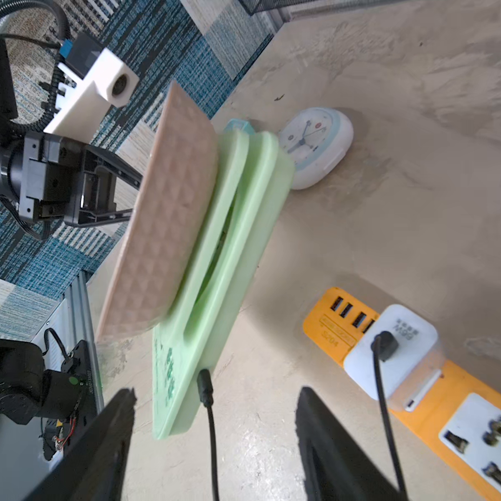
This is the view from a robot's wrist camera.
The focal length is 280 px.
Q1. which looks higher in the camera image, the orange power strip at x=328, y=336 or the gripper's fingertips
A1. the orange power strip at x=328, y=336

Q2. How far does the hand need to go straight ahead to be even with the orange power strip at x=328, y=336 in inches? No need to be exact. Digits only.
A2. 5

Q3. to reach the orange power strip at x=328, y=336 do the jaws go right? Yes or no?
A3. yes

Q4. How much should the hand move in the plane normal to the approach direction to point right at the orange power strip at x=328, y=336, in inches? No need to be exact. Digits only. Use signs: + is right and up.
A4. [4, -3]

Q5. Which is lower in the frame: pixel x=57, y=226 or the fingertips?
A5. the fingertips

